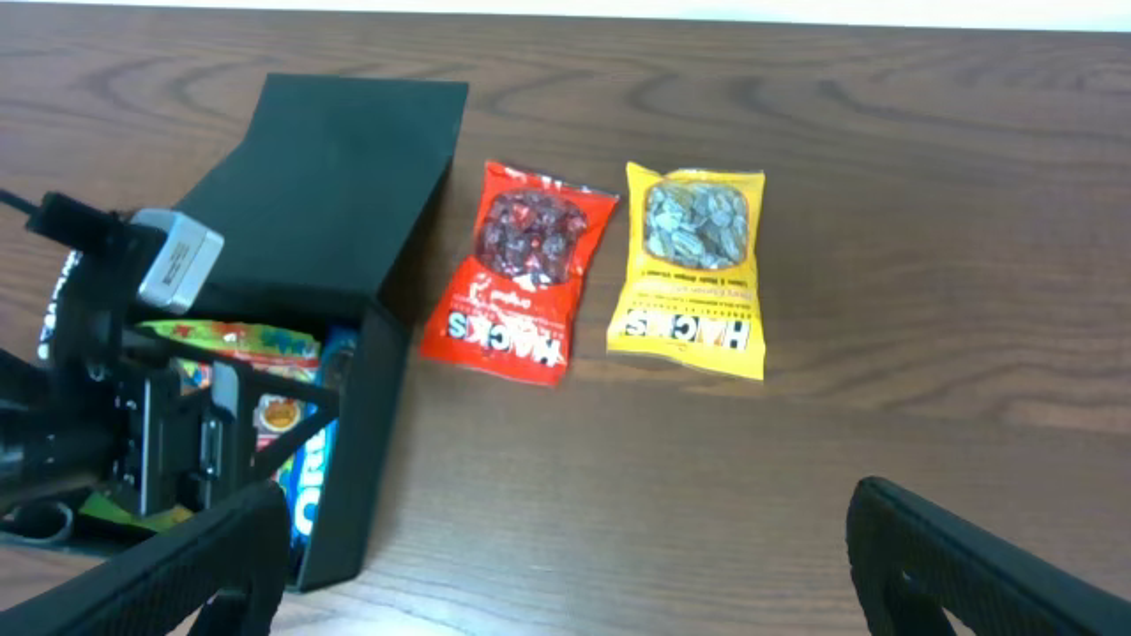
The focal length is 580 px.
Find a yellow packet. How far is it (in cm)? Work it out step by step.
Pixel: (690, 315)
Opposite edges: (628, 265), (754, 276)
Size in pixels = √((754 - 628)² + (276 - 265)²) = 126 px
Physical size ≈ 9.3 cm
Distance from the camera = focal length · physical size / size in pixels = 580 · 9.3 / 126 = 42.8 cm
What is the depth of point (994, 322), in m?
0.422
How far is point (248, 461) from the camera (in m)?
0.256
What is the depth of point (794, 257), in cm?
45.0
